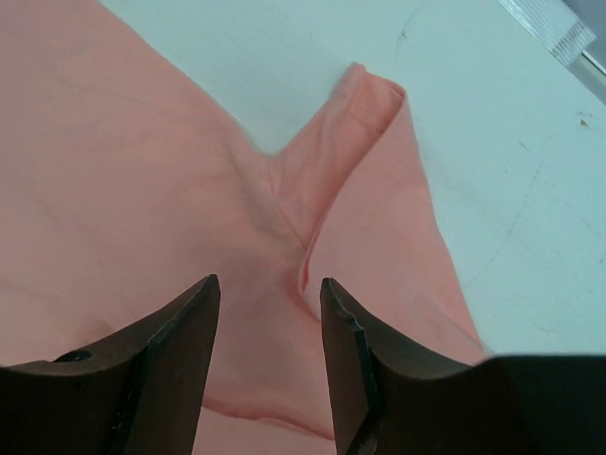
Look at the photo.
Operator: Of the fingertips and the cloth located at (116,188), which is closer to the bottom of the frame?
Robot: The fingertips.
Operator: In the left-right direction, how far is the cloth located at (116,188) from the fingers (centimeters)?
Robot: Left by 8.6cm.
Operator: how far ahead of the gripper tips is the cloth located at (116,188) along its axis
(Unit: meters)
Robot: About 0.076m.
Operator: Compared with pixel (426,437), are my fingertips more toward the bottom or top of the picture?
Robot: Top.
